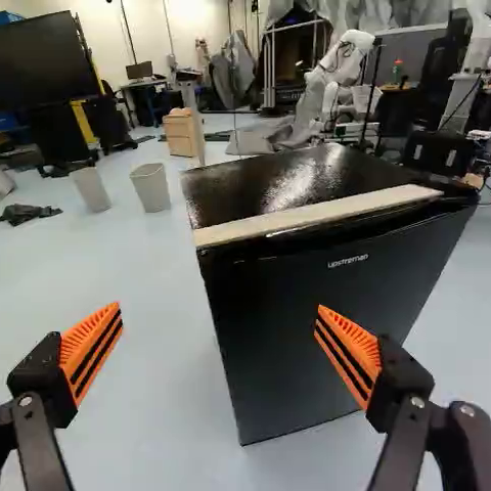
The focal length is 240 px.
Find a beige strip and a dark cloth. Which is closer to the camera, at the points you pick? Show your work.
Beige strip: at (401, 194), depth ≈ 42.1 cm
Dark cloth: at (14, 214), depth ≈ 248.1 cm
Comparison: 42.1 < 248.1
Closer: beige strip
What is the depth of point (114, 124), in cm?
443.2
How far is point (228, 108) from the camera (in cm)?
711.6
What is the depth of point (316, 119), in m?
2.305
